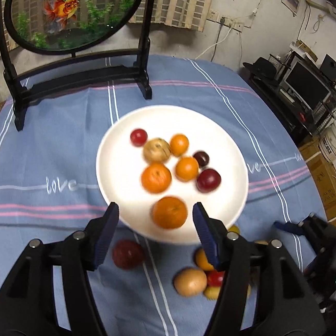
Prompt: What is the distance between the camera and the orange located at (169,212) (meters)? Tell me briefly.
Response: The distance from the camera to the orange located at (169,212) is 0.192 m.

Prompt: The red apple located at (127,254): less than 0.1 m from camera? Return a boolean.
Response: false

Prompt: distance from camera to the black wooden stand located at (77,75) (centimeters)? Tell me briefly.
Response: From the lens, the black wooden stand located at (77,75) is about 29.1 cm away.

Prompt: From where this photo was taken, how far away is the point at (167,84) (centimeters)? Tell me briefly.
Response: Looking through the camera, the point at (167,84) is about 39.9 cm away.

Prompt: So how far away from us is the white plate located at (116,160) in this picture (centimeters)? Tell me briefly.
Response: The depth of the white plate located at (116,160) is 24.4 cm.

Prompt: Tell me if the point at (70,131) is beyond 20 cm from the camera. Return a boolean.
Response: true

